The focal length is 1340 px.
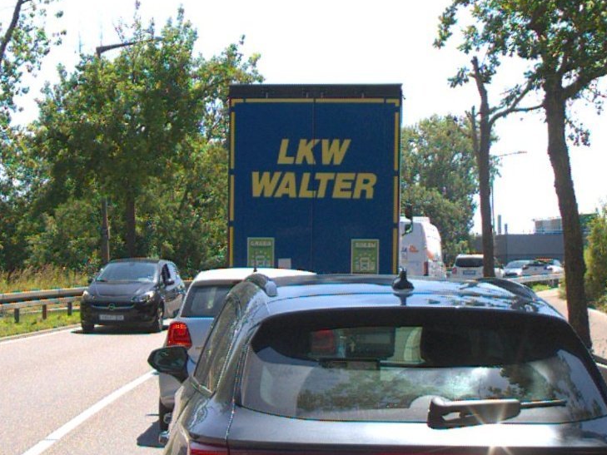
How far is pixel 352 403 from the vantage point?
161 inches

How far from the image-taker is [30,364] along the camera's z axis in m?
19.3

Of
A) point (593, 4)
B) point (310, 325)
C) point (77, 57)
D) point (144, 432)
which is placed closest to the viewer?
point (310, 325)

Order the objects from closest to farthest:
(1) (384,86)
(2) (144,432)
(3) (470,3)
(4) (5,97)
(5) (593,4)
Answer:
(2) (144,432) → (5) (593,4) → (3) (470,3) → (1) (384,86) → (4) (5,97)

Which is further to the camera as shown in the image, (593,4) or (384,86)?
(384,86)

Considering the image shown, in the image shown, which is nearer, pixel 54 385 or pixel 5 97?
pixel 54 385

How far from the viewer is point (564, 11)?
15872 mm

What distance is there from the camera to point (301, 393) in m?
4.07

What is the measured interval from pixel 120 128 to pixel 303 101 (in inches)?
758

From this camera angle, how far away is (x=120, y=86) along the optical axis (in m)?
37.6

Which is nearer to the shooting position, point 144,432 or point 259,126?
point 144,432

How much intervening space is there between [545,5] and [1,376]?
8.07m

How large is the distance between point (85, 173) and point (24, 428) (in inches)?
1144

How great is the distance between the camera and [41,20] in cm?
2837

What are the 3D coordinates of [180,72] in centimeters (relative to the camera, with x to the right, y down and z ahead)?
(-361, -433, 3935)

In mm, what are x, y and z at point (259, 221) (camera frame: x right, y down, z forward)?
(-659, -84, 20063)

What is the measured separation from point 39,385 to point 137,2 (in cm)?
2594

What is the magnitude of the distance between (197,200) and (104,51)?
2516 centimetres

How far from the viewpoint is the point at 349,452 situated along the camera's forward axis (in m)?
3.91

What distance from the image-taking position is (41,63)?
28560mm

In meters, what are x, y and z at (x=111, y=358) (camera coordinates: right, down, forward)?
(-2.94, 1.91, 20.37)

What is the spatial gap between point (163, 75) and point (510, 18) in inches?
949

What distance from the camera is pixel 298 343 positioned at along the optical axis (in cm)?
439
